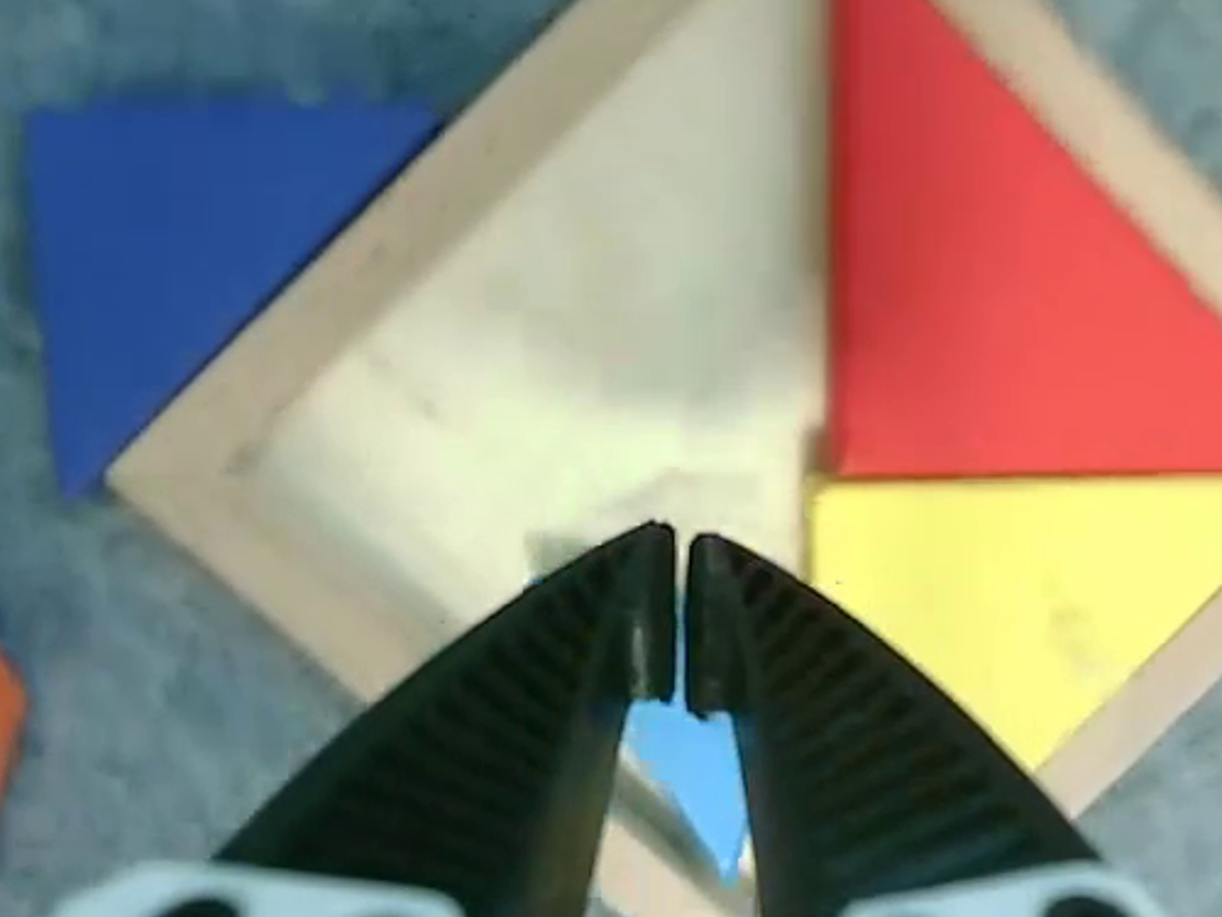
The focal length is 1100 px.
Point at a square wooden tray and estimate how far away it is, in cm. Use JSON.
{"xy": [514, 130], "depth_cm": 13.0}
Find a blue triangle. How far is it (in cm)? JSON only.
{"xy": [182, 267], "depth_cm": 12.7}
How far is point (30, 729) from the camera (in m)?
0.139
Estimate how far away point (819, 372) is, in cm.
14.3
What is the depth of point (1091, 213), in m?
0.138
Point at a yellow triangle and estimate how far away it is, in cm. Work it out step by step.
Pixel: (1074, 583)
Edges: (1063, 477), (1067, 741)
Size in pixels = √((1067 − 1063)² + (741 − 477)²) = 264 px
Real size ≈ 3.5 cm
Depth = focal length × real size / size in pixels = 1100 × 3.5 / 264 = 14.6 cm
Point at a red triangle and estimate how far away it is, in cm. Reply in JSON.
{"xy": [1013, 277], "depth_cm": 13.7}
